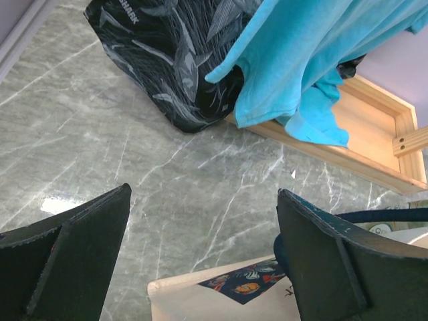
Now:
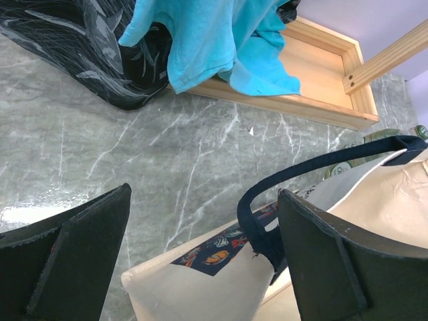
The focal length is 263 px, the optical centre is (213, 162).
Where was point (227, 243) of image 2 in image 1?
[257, 276]
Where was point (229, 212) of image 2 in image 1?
[258, 248]
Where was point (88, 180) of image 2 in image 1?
[138, 188]
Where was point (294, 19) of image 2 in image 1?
[352, 76]
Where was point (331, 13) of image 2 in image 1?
[390, 76]
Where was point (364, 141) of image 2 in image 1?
[408, 206]
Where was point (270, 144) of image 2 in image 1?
[309, 190]
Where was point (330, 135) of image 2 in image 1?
[371, 193]
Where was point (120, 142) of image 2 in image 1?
[172, 159]
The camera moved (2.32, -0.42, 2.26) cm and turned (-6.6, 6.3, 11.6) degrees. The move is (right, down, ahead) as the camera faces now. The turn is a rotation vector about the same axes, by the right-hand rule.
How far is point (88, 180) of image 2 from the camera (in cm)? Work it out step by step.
In image 1: (138, 188)
Lens distortion: small
Corrected for the turn = (138, 188) rotated by (6.6, -6.3, -11.6) degrees = (111, 176)
Disparity in x = 111 - 88 = 23 px
Pixels from centre = 111 - 213 = -102 px
Depth = (focal length × move right - pixels from centre × move ahead) / disparity = (263 × 2.32 - (-102) × 2.26) / 23 = (610.16 - (-230.52)) / 23 = 840.68 / 23 = 36.6 cm
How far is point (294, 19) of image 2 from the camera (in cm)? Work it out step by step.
In image 1: (352, 76)
Lens distortion: small
Corrected for the turn = (352, 76) rotated by (6.6, -6.3, -11.6) degrees = (300, 22)
Disparity in x = 300 - 294 = 6 px, too small to triangulate
Estimated depth ≈ 58.7 cm
